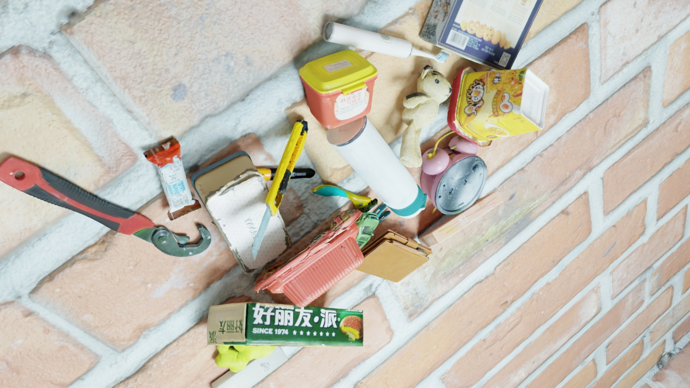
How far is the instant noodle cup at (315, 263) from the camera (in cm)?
74.2
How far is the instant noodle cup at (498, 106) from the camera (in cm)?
78.9
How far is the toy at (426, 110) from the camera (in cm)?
76.7
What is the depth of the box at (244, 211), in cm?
68.3
